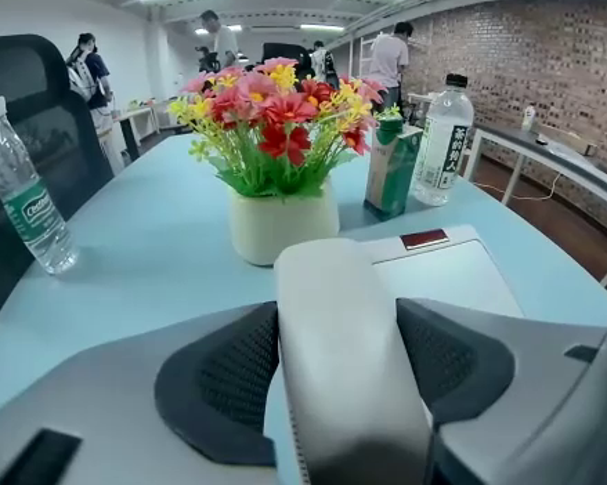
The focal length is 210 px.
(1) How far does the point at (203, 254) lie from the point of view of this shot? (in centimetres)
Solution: The camera sees the point at (203, 254) at a depth of 24.5 centimetres.
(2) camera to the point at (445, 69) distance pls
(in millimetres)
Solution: The point at (445, 69) is at a depth of 2175 millimetres.
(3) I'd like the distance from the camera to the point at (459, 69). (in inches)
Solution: In this image, the depth of the point at (459, 69) is roughly 76.3 inches.
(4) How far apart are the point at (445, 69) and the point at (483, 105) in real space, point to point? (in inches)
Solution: A straight line from the point at (445, 69) to the point at (483, 105) would be 40.0 inches long.
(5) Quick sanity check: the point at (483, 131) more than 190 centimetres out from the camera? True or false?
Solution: False
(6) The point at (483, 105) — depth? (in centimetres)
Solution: Relative to the camera, the point at (483, 105) sits at a depth of 186.0 centimetres.
